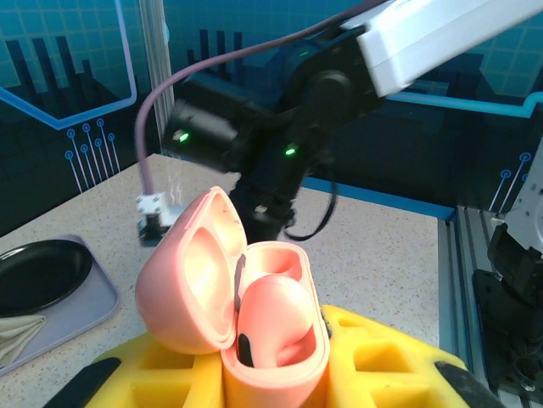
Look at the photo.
Pixel (117, 256) has a depth from the camera of 535mm.
The photo places the pink charging case at pixel (204, 290) at a depth of 67mm.
The distance from pixel (389, 71) to the pink charging case at pixel (204, 290) is 220mm.
The distance from the camera to pixel (389, 71) exceeds that to pixel (211, 196) by 147mm.
